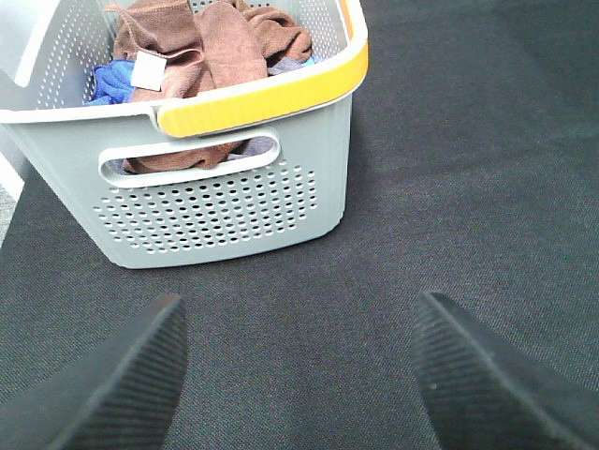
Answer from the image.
**Question:** A person stands in front of the camera, facing it. Which of their hands, right or left, is nearer to the blue cloth at pixel <115, 89>?
**Answer:** right

**Question:** I want to add a text label beside the small white tag at pixel <148, 69> on its side facing the gripper. Should it go to the right or left of the small white tag at pixel <148, 69>?
**Answer:** right

**Question:** Is there more horizontal room between the small white tag at pixel <148, 69> and the left edge of the photo than between it and the right edge?
**Answer:** no

